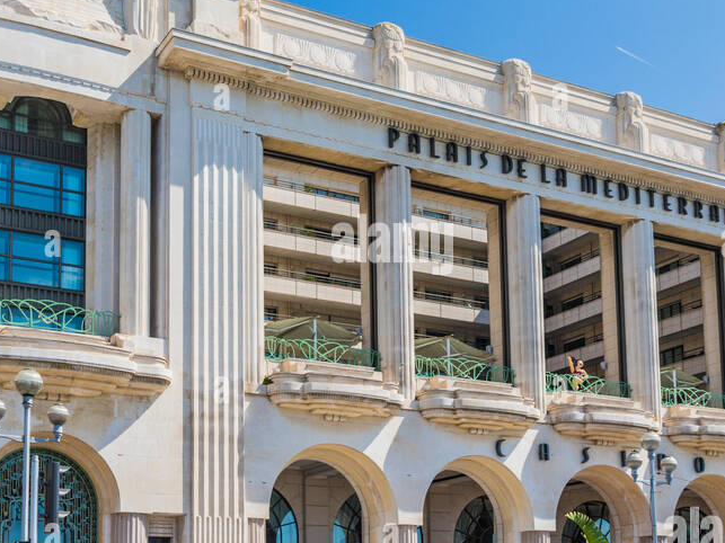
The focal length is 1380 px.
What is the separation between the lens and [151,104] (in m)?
43.5

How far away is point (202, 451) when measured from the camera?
136 feet

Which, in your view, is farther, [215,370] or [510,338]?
[510,338]

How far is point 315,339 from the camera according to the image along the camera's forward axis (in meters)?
46.2

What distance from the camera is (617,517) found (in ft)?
175

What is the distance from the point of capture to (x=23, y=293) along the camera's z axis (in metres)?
42.6

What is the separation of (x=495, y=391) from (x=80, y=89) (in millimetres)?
17215

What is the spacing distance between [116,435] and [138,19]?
13.3 m

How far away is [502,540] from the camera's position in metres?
49.3

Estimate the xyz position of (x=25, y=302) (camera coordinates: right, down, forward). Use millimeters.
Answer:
(-9866, 913, 40496)

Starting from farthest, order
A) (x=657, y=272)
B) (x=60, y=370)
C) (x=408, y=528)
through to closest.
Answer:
(x=657, y=272) > (x=408, y=528) > (x=60, y=370)

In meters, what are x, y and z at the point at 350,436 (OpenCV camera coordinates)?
(-0.40, 5.40, 44.86)

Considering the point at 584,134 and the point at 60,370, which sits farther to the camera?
the point at 584,134

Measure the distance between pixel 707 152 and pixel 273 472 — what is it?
83.3ft

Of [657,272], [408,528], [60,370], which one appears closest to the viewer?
[60,370]

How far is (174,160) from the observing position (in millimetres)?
43212

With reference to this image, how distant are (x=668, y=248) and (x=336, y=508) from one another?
17.7 metres

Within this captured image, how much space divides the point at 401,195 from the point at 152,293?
10.1 metres

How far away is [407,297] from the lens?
47344mm

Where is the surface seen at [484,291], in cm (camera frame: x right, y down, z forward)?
(645, 105, 7274)

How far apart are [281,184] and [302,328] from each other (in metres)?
20.2

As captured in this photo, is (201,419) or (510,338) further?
(510,338)

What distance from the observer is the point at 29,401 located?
23.8 meters
